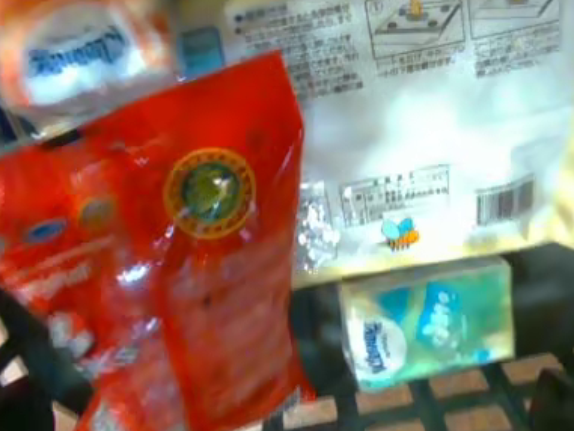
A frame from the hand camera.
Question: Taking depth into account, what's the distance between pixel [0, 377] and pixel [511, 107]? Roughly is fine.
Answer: 9 inches

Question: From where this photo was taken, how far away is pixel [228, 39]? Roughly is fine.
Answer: 7 inches

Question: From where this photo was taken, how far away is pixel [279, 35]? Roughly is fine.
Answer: 7 inches

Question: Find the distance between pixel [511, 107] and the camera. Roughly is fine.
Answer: 7 inches

